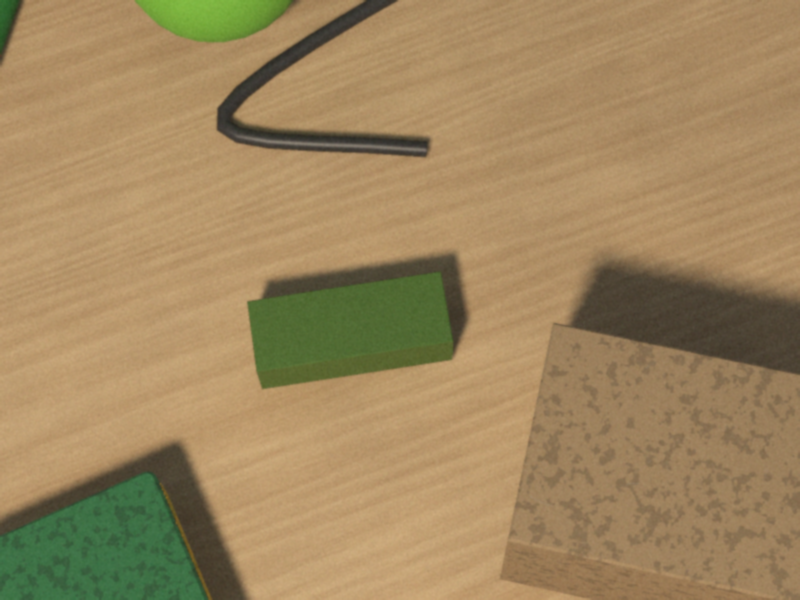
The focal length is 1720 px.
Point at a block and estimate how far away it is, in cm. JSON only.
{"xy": [350, 330], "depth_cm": 57.8}
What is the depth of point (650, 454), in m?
0.517
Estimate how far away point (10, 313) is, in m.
0.605
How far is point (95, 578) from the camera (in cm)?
54.6
